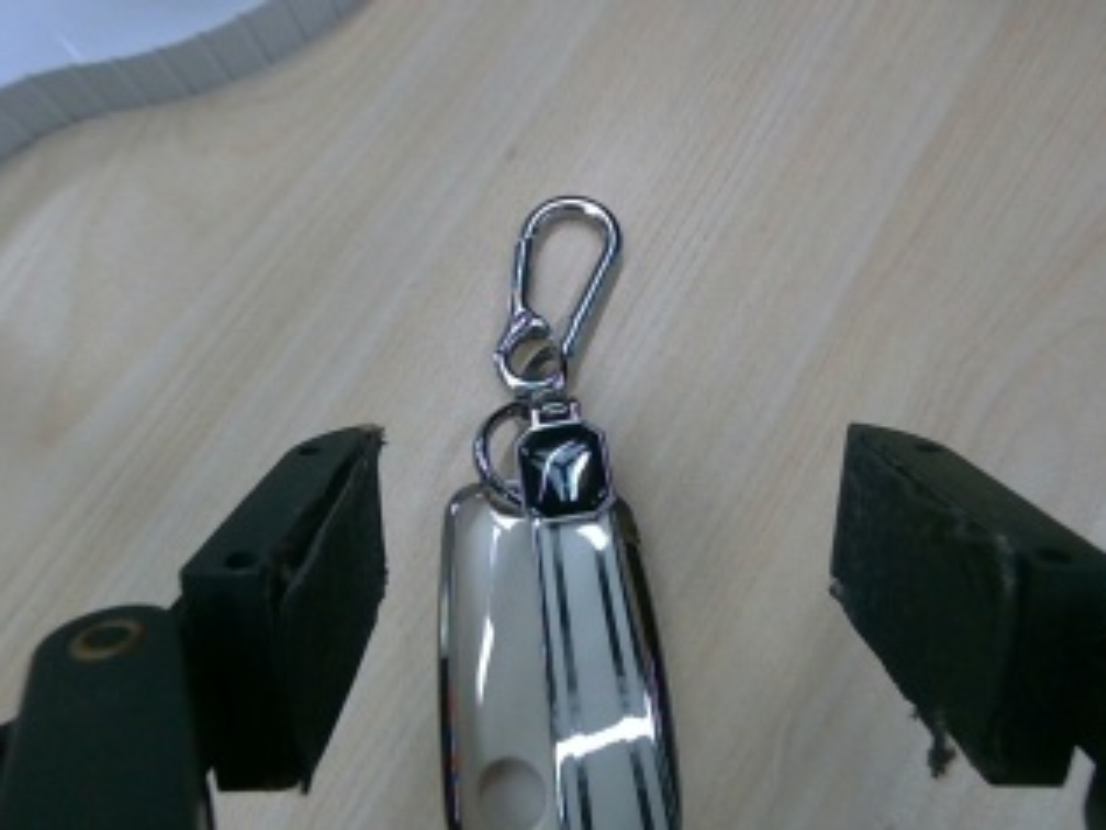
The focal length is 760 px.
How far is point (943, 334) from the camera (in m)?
0.153
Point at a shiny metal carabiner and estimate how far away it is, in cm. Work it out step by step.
Pixel: (533, 355)
Edges: (514, 285), (597, 313)
Apparent size = √((597 − 514)² + (313 − 285)²) = 88 px
Physical size ≈ 1.8 cm
Distance = focal length × physical size / apparent size = 760 × 1.8 / 88 = 15.5 cm
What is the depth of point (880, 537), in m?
0.090
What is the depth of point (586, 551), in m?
0.127
